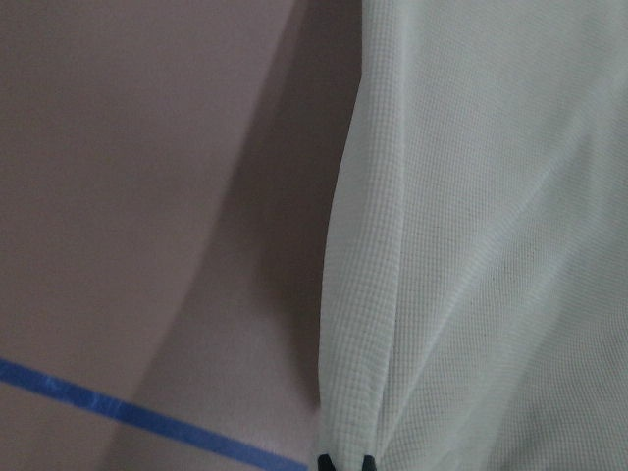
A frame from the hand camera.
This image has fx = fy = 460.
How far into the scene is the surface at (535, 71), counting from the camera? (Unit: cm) 26.6
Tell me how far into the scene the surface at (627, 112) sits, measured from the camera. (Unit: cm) 28.0
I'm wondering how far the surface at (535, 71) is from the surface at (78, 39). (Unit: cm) 24.3
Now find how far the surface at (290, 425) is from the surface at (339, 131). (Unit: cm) 15.6
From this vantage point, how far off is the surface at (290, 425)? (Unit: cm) 24.1
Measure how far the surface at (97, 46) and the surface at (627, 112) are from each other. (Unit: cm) 30.1
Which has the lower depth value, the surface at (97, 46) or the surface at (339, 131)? surface at (97, 46)
